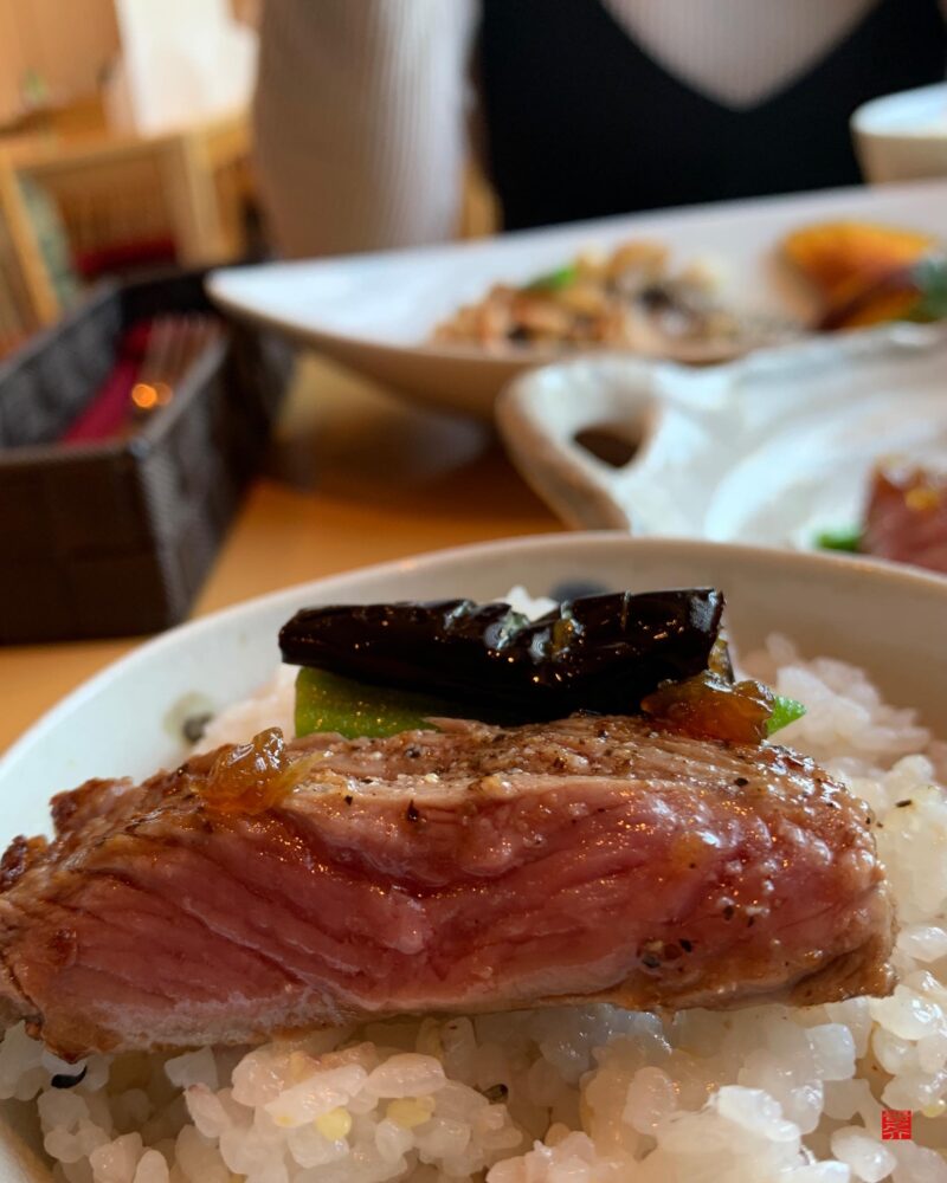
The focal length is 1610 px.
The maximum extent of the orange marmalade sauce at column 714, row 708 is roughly 1.5 cm.
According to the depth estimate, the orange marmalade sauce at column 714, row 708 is 18.6 cm from the camera.
